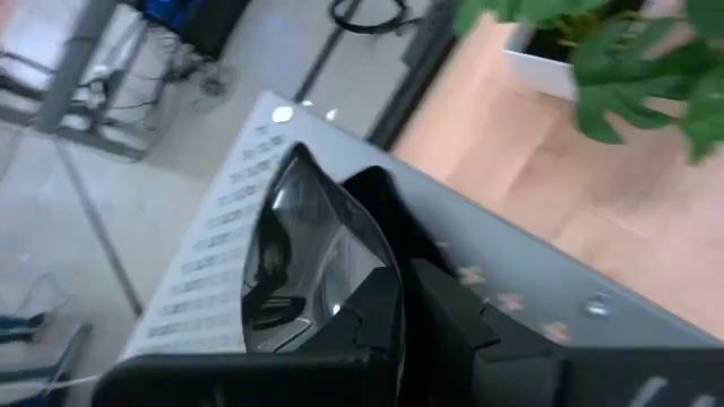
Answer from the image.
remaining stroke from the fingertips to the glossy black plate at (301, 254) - 2.5 centimetres
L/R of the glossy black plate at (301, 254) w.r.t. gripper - left
